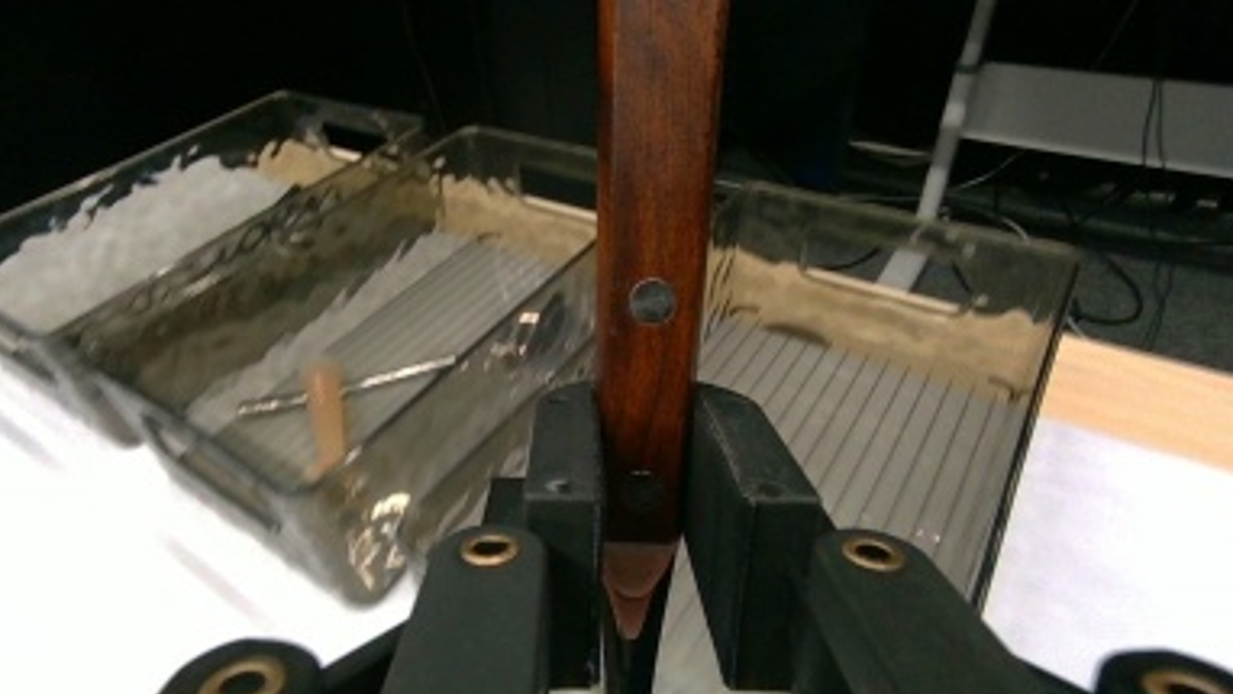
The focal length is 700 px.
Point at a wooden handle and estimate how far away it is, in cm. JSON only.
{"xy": [660, 33], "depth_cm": 7.6}
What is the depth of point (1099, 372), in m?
0.358
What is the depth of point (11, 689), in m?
0.272
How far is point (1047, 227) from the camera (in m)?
1.542
